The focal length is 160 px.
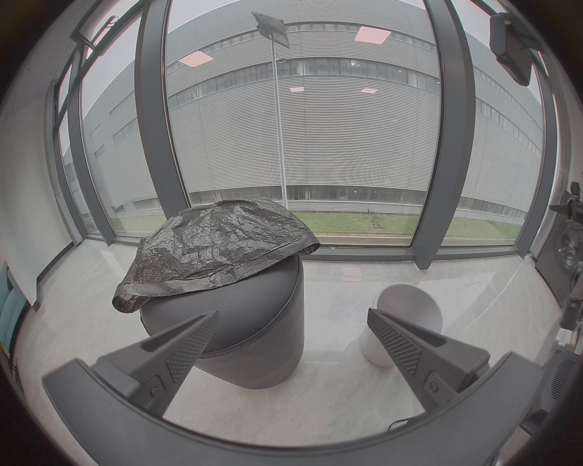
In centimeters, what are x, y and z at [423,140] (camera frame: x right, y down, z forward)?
(63.4, -44.9, 55.0)

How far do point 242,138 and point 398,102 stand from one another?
738 millimetres

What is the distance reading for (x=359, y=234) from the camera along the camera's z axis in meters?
0.871

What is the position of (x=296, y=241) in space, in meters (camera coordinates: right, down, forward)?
(0.007, 0.013, 0.251)

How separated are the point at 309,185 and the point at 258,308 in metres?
0.674

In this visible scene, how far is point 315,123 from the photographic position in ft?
1.956

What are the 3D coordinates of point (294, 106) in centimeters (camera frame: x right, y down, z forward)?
(1.3, -54.7, 56.7)

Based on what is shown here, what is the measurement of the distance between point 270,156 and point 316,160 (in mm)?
219

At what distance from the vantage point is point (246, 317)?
17.1 cm

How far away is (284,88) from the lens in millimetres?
525

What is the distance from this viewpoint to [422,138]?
548mm

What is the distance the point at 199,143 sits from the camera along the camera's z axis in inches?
26.58

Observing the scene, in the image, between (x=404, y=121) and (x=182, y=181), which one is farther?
(x=182, y=181)

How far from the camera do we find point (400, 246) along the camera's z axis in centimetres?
85.5

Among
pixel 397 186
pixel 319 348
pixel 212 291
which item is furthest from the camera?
pixel 397 186

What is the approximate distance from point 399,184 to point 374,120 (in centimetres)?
33.7

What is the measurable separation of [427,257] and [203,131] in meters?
1.357

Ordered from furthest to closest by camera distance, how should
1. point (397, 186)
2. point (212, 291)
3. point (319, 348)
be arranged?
point (397, 186)
point (319, 348)
point (212, 291)

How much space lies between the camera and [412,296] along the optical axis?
1.381 ft

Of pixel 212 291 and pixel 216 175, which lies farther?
pixel 216 175

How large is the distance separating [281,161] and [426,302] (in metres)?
0.805

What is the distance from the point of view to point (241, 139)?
659 mm

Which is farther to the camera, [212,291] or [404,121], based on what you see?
[404,121]
